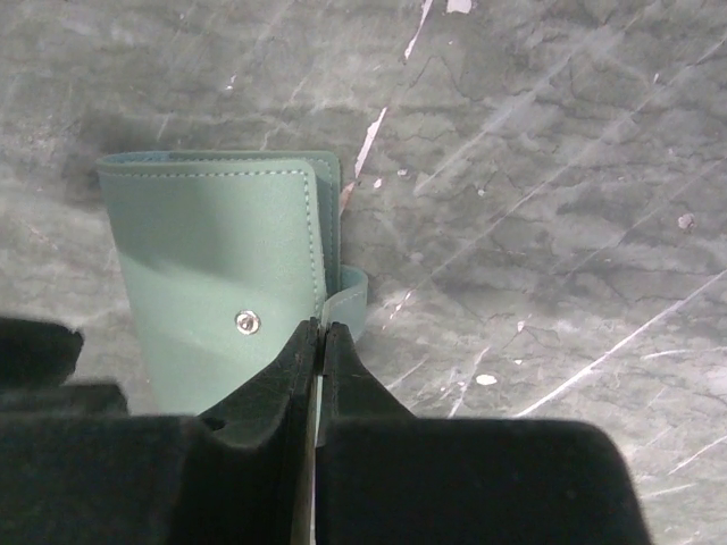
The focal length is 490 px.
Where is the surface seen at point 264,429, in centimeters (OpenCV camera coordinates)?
(-1.4, 2.2, 6.9)

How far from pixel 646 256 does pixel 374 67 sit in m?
0.121

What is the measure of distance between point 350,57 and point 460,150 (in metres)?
0.048

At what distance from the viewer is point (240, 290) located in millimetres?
157

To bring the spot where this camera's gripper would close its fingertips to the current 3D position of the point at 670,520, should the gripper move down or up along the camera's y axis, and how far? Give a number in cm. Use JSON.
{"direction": "down", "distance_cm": 10.5}

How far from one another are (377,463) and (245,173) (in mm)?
121

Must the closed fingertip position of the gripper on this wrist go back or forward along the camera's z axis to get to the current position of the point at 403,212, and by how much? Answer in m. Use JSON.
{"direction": "forward", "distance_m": 0.029}

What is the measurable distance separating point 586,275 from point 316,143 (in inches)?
4.42

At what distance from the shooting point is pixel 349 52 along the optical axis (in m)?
0.154

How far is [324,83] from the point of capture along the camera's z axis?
0.158 meters

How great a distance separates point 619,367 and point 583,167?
0.294ft

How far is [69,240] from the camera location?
18.1 cm

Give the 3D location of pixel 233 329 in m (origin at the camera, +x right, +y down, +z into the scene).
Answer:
(-0.044, 0.019, 0.164)

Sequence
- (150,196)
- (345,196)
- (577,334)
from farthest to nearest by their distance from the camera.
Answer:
(577,334)
(345,196)
(150,196)

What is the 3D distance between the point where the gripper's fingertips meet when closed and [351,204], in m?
0.051

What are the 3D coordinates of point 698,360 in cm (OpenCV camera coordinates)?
(13.8, 3.6, 20.7)

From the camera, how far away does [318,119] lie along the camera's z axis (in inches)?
6.42

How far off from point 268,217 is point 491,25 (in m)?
0.090

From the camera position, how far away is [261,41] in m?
0.153

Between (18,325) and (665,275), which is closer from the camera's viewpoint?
(18,325)

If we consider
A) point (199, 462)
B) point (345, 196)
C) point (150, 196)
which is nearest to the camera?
point (199, 462)

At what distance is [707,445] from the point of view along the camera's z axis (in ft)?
0.748

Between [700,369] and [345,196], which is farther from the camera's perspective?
[700,369]

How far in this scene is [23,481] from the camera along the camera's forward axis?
30mm

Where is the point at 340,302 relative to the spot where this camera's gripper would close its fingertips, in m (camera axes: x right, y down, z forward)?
(0.004, -0.008, 0.010)

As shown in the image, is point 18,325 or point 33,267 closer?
point 18,325

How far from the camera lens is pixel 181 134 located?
0.165m
